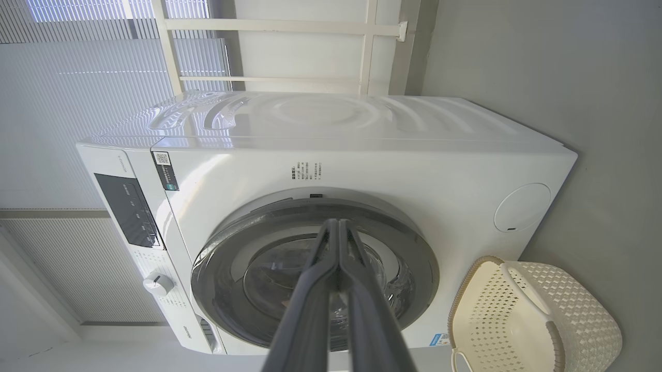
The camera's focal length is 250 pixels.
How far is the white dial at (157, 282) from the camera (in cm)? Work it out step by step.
True size ≈ 5.0 cm
Opposite edges: (149, 274), (167, 293)
Size in the image = √((167 - 149)² + (293 - 274)²) = 26 px
Depth = focal length · true size / size in the image = 250 · 5.0 / 26 = 48.1 cm
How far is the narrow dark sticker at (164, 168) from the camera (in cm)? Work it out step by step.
True size ≈ 6.1 cm
Opposite edges: (159, 151), (171, 190)
Size in the image = √((171 - 159)² + (190 - 151)²) = 41 px
Depth = focal length · true size / size in the image = 250 · 6.1 / 41 = 37.2 cm
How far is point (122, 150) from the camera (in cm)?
35.4
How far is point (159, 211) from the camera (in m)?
0.404
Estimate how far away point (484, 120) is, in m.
0.510
